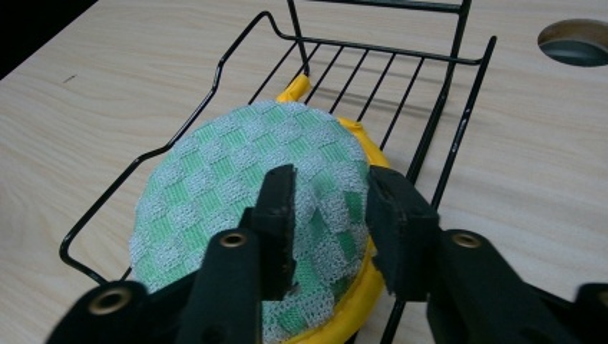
how far apart the green checked cloth near <237, 187> and the spot at pixel <524, 201>
No need to be exact.
Answer: Close to 15 cm.
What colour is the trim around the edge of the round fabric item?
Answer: Yellow
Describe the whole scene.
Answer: A round, green and pale checked fabric pad with yellow edging lies on a black wire rack. The rack is on a light wood-grain surface that has a round hole near the top right. Dark gripper fingers reach in from the bottom of the view, in front of the pad.
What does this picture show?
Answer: A robot-style gripper is positioned over a round checked fabric pad resting on a wire rack on a wood-grain surface.
What distance separates the spot at pixel <366, 37> from the camera? No need to be exact.
Answer: I'd estimate 26 cm.
I'm checking: the green checked cloth near <237, 187> further than 8.2 cm from the camera?
Answer: Yes.
please estimate depth for the spot at pixel <446, 281>
No need to be exact.
Answer: Its depth is about 6 cm.
